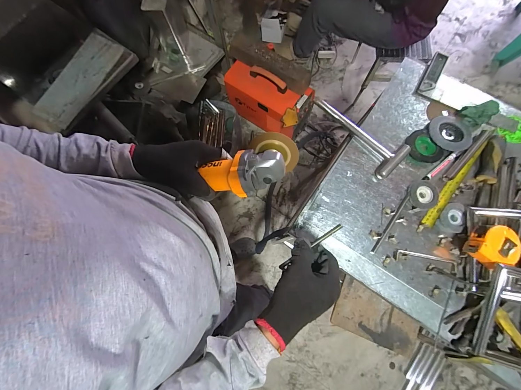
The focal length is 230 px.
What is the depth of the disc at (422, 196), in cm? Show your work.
Edge pixels: (407, 194), (438, 194)
Physical span across the line of sight ≈ 6.8 cm
Span in the image = 438 − 407 = 31 px
Distance = focal length × physical span / span in the image = 230 × 6.8 / 31 = 50.5 cm
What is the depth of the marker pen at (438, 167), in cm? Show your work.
Edge pixels: (423, 179), (457, 153)
Physical span across the line of sight ≈ 9.7 cm
Span in the image = √((457 − 423)² + (179 − 153)²) = 43 px
Distance = focal length × physical span / span in the image = 230 × 9.7 / 43 = 51.9 cm
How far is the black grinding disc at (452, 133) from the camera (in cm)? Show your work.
Edge pixels: (428, 133), (472, 133)
Physical span across the line of sight ≈ 10.3 cm
Span in the image = 472 − 428 = 44 px
Distance = focal length × physical span / span in the image = 230 × 10.3 / 44 = 53.8 cm
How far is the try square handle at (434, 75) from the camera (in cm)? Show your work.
Edge pixels: (440, 52), (422, 93)
Physical span across the line of sight ≈ 11.1 cm
Span in the image = √((440 − 422)² + (93 − 52)²) = 45 px
Distance = focal length × physical span / span in the image = 230 × 11.1 / 45 = 56.7 cm
